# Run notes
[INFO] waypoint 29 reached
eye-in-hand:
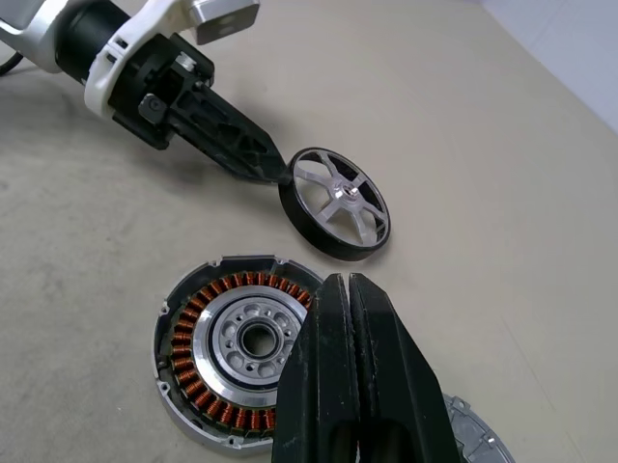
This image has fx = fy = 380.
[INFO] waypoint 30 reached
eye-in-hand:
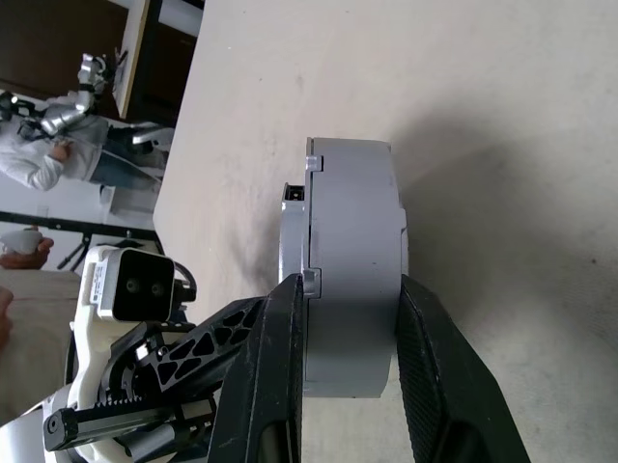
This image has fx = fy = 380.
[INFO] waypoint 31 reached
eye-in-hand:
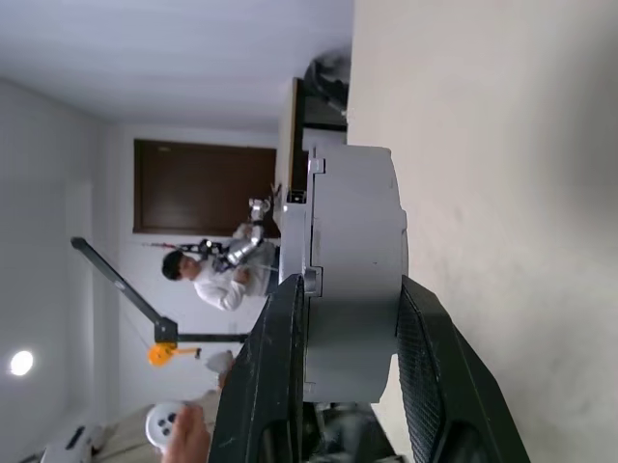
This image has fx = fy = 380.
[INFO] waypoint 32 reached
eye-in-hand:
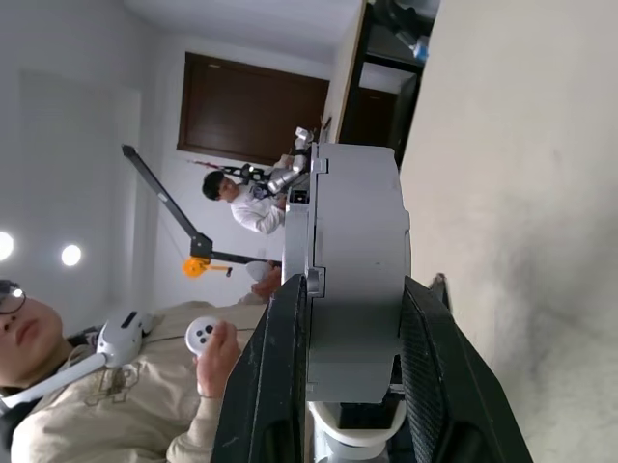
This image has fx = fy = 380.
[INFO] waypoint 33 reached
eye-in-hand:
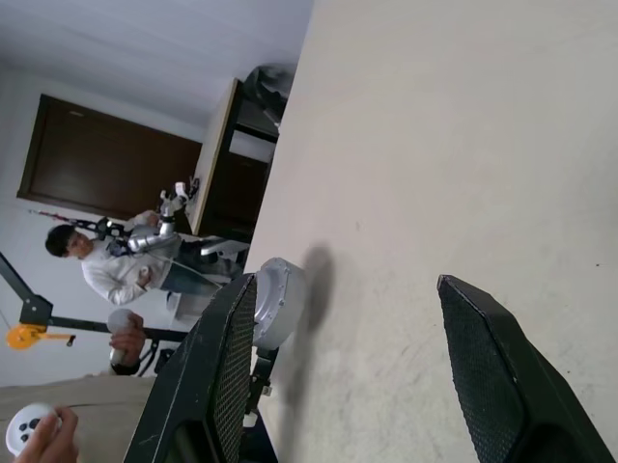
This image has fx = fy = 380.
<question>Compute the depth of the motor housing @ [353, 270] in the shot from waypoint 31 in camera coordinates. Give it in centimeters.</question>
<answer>9</answer>
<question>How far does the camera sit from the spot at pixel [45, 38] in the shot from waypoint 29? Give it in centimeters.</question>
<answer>18</answer>
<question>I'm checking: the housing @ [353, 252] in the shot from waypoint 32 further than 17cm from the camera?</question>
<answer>no</answer>
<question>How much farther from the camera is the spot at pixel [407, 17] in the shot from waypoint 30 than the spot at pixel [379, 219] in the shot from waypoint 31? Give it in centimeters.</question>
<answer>9</answer>
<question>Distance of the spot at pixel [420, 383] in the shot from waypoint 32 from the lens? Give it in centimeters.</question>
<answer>7</answer>
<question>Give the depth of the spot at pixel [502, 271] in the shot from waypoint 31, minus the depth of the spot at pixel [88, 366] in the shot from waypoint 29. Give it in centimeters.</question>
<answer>7</answer>
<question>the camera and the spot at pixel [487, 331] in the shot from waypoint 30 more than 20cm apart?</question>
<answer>no</answer>
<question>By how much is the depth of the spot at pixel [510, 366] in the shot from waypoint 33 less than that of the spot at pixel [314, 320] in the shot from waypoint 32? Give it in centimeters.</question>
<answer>2</answer>
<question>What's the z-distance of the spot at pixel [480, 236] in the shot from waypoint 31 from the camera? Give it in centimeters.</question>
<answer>25</answer>
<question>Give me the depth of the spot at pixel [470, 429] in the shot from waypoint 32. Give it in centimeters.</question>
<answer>6</answer>
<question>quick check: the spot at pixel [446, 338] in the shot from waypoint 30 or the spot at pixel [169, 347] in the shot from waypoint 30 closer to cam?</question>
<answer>spot at pixel [446, 338] in the shot from waypoint 30</answer>
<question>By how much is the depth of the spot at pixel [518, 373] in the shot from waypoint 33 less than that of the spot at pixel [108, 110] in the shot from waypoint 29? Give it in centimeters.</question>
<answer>13</answer>
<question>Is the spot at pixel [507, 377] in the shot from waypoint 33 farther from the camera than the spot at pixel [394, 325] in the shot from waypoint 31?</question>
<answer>no</answer>
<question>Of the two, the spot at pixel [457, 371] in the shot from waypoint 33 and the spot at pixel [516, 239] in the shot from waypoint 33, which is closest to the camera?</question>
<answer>spot at pixel [457, 371] in the shot from waypoint 33</answer>
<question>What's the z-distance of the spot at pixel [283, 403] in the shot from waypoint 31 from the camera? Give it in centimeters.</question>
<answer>6</answer>
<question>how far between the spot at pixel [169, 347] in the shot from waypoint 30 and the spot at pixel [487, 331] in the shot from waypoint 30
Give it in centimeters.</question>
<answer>13</answer>
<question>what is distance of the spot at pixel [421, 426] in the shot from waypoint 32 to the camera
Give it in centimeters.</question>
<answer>7</answer>
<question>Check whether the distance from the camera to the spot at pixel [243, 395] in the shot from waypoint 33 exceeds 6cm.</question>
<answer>yes</answer>
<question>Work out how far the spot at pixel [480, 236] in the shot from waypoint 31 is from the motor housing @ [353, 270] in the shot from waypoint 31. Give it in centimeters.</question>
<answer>19</answer>
